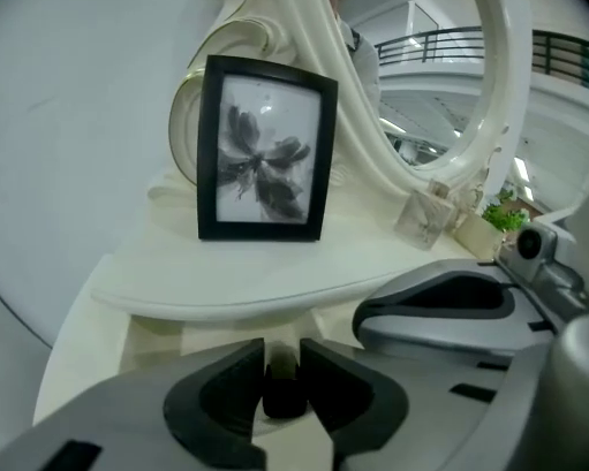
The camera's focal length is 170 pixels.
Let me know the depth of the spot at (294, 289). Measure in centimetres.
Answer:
12.1 cm
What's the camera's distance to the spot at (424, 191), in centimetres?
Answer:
21.2 cm
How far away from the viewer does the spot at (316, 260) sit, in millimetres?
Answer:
153 mm
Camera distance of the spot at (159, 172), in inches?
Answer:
6.1 in
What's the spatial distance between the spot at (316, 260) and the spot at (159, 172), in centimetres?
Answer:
19.0 cm
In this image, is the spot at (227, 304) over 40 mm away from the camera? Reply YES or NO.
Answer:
YES
